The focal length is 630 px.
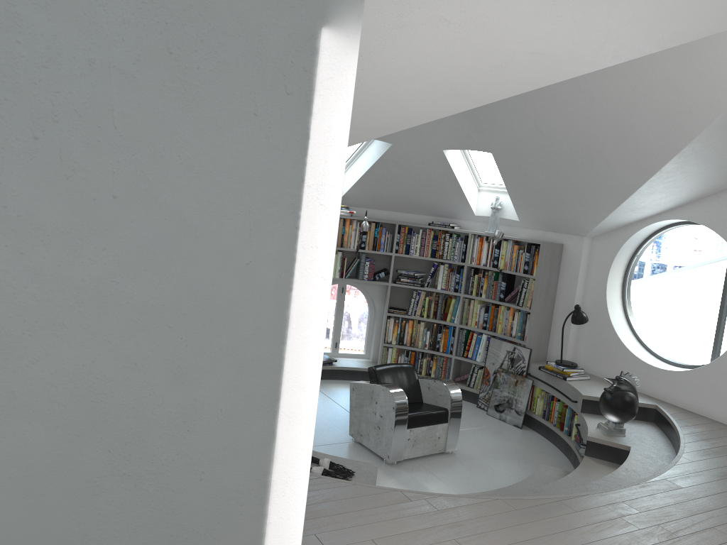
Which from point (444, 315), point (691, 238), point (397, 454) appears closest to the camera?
point (397, 454)

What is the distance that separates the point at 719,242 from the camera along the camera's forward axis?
33.1 metres

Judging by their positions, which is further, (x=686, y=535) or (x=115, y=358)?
(x=686, y=535)

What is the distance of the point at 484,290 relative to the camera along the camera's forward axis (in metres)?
7.56

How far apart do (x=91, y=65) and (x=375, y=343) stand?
22.0 ft

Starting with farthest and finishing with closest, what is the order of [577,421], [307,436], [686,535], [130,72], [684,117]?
[577,421] > [684,117] > [686,535] > [307,436] > [130,72]

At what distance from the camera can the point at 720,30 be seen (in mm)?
3171

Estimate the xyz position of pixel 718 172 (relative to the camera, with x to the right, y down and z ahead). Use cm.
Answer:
(297, -68, 525)

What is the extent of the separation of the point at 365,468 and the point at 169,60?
3093 millimetres

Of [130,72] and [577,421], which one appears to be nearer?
[130,72]

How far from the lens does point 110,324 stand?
201cm

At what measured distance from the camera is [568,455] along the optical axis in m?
6.20

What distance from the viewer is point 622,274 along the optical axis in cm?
687

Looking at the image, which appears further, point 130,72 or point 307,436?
point 307,436

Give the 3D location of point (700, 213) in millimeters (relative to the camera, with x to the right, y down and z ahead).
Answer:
(3170, -373, 5922)

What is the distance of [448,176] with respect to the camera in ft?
23.7

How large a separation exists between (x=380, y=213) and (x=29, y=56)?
21.1 ft

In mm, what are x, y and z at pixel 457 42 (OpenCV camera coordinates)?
(458, -1026, 3062)

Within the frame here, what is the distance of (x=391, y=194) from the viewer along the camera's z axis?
7767mm

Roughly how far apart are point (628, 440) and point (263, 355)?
14.0ft

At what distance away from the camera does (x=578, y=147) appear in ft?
18.0

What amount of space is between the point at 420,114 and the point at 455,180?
3.59 m

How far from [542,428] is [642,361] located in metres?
1.26
